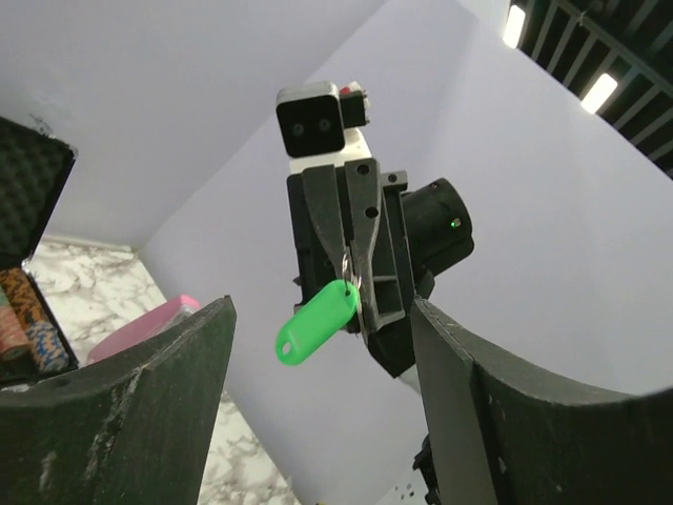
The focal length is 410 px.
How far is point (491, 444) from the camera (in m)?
0.071
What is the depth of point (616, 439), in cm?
4.4
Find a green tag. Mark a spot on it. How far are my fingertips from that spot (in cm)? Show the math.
Where the fingertips would meet: pixel (321, 309), depth ≈ 14.9 cm
Green tag: pixel (330, 309), depth ≈ 16.4 cm
Ahead = object depth - fingertip depth = 16.4 - 14.9 = 1.5 cm
Right of the fingertips ≈ 0.3 cm
Down from the fingertips ≈ 0.2 cm
Total distance = sqrt(ahead^2 + right^2 + down^2) = sqrt(1.5^2 + 0.3^2 + 0.2^2) = 1.5 cm
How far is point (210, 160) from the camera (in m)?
0.971
